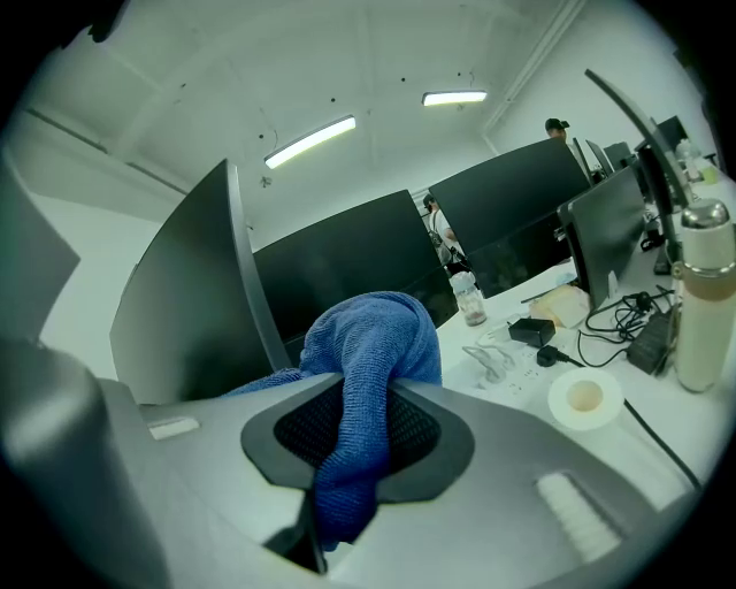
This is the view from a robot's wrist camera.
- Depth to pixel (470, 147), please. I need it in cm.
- 270.0 cm.
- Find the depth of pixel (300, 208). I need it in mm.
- 3095 mm.
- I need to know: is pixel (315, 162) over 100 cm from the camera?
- Yes.
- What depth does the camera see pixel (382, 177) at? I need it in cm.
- 294.5 cm.
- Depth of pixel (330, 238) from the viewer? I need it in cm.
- 39.9 cm.
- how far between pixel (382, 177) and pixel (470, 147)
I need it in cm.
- 208.2 cm.
